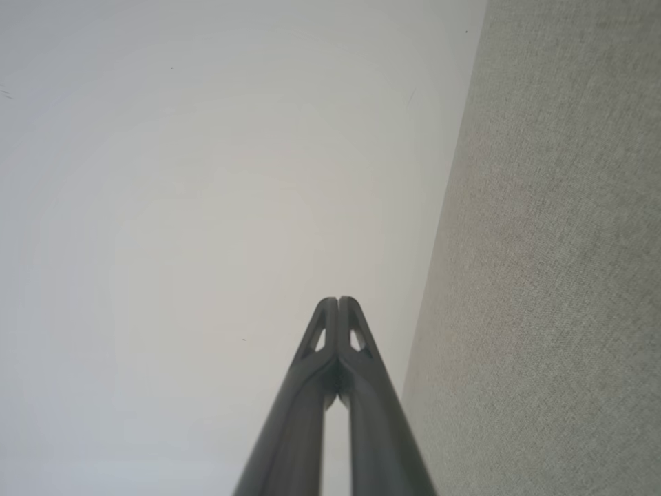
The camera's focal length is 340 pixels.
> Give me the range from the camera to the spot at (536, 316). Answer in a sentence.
I'd say 19.7 cm.
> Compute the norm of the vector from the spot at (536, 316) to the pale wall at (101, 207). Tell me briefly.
About 56.6 cm, straight-line.
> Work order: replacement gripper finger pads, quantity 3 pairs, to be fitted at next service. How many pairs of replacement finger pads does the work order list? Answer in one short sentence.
The work order lists 3 pairs of replacement finger pads.
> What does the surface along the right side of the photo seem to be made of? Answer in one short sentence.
It seems to be made of woven fabric.
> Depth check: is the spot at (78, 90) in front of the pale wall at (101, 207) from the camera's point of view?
Yes.
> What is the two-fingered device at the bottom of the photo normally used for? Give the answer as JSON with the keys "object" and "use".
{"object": "gripper", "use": "grasping and holding things"}
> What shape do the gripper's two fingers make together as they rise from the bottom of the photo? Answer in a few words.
A narrow, pointed wedge
